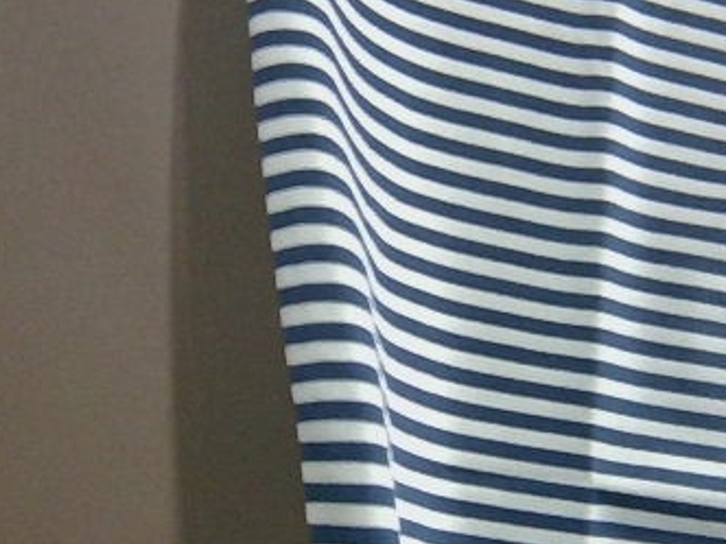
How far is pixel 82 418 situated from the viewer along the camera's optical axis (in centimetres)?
18.4

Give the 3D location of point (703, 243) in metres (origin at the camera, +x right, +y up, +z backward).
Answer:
(0.070, 0.006, -0.214)

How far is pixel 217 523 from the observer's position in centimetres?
18.5

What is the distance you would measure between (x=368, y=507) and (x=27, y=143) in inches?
3.64

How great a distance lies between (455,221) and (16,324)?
0.086m

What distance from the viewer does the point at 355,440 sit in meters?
0.166

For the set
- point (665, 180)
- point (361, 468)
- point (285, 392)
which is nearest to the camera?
point (361, 468)

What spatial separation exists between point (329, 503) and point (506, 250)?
0.067 metres

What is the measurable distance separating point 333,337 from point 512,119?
2.64 inches

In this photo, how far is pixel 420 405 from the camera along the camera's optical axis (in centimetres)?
19.6

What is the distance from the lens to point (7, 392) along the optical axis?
0.597 feet

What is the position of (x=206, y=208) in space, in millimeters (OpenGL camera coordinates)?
(-30, 12, -194)

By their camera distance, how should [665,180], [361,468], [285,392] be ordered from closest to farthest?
[361,468] → [285,392] → [665,180]

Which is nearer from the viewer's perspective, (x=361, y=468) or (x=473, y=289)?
(x=361, y=468)

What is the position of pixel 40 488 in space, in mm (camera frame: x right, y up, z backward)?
(-58, -39, -180)

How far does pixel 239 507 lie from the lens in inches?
7.33

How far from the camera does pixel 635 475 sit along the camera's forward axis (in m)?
0.201

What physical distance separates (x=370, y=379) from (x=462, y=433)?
36 millimetres

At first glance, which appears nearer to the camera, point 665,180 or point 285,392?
point 285,392

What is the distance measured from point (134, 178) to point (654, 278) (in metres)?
0.106

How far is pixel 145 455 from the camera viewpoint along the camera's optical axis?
18.5 centimetres

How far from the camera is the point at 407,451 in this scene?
193 millimetres

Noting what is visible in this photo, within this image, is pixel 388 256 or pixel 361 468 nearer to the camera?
pixel 361 468
